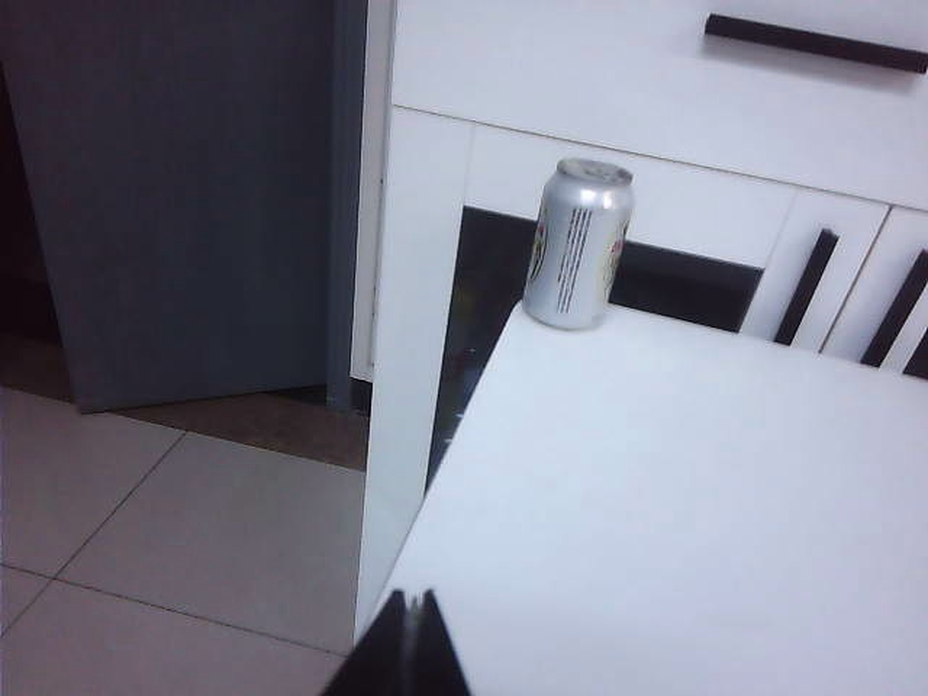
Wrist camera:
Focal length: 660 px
> Determine whether the can located at (579, 244) is within 200 mm of the end-effector fingertips. (Y/N)
N
